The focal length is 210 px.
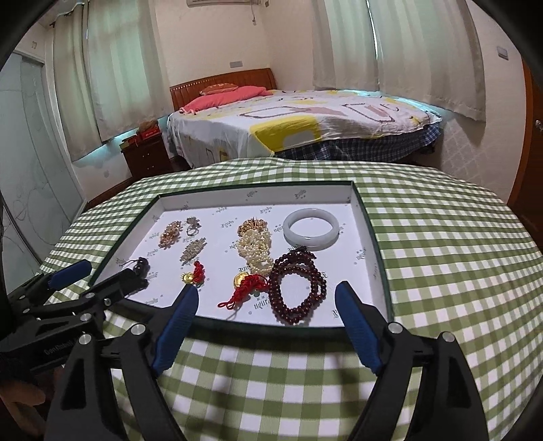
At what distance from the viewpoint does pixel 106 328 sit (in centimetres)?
17.5

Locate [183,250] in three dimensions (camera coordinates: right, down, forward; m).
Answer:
(-0.109, 0.024, 0.263)

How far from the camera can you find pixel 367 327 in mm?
77

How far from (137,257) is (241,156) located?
398mm

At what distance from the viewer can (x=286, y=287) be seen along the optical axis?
0.198m

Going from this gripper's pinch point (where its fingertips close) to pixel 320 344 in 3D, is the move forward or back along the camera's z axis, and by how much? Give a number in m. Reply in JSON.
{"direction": "forward", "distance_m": 0.020}

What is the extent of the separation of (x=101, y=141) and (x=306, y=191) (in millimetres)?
2438

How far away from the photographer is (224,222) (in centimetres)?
29.6

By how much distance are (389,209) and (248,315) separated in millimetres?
242

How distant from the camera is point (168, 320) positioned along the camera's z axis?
8.1 cm

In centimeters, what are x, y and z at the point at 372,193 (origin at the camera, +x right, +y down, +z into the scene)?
(17.5, -6.4, 30.4)

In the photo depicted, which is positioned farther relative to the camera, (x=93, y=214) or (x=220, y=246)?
(x=93, y=214)

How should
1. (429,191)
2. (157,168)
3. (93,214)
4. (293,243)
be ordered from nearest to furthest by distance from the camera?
1. (293,243)
2. (429,191)
3. (93,214)
4. (157,168)

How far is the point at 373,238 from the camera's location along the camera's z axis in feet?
0.605

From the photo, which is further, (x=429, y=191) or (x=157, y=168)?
(x=157, y=168)

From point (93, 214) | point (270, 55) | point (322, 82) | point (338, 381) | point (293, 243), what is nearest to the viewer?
point (338, 381)

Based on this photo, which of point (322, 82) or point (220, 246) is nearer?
point (220, 246)

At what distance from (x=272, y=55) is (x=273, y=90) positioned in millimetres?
606

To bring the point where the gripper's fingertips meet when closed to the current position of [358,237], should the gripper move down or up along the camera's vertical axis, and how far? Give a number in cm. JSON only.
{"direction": "up", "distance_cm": 3.1}

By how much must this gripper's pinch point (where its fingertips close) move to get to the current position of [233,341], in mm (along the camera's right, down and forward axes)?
(-29, 59, 33)

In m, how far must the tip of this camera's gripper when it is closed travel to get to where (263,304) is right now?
0.066

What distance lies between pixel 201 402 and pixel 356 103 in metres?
1.208

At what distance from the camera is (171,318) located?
0.083m

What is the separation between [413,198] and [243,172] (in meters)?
0.326

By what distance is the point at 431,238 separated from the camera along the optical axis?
209 mm

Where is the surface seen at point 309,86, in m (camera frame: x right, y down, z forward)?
(0.499, -1.656, 1.886)

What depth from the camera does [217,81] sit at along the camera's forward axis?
1.989m
